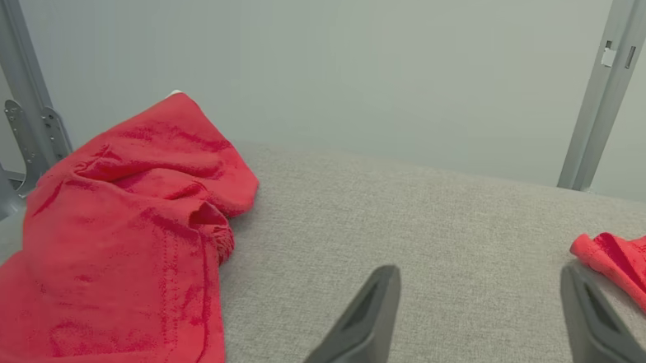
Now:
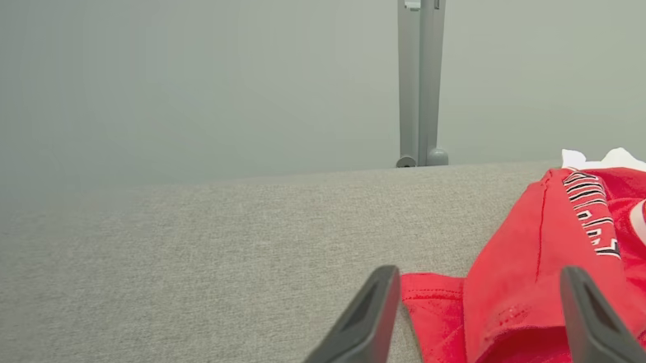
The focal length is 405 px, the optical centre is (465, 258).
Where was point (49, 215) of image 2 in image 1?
[330, 160]
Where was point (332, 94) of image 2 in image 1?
[518, 122]
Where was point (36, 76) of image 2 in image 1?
[310, 65]
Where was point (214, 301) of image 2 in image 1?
[452, 241]
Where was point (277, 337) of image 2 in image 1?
[498, 276]
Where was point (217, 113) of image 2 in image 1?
[425, 120]
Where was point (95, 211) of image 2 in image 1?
[360, 165]
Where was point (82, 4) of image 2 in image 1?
[360, 20]
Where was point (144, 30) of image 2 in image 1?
[396, 47]
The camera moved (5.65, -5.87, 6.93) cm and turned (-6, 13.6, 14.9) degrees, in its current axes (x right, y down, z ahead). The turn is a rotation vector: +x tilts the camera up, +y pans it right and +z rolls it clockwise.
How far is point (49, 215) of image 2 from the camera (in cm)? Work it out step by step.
In image 1: (330, 160)
Lens distortion: too large to triangulate
Depth by eye ≈ 29.3 cm
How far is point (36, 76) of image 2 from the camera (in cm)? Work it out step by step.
In image 1: (310, 65)
Lens distortion: too large to triangulate
Depth by eye ≈ 47.9 cm
